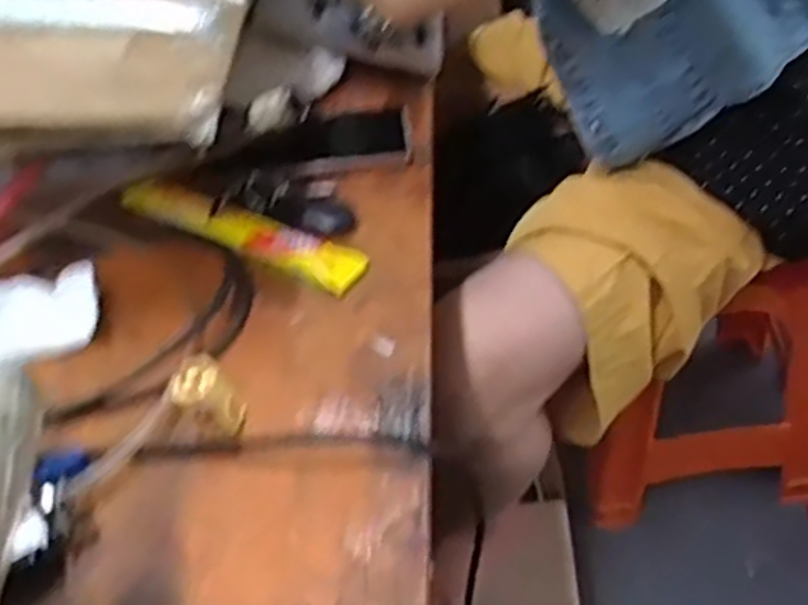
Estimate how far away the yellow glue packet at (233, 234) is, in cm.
61.7
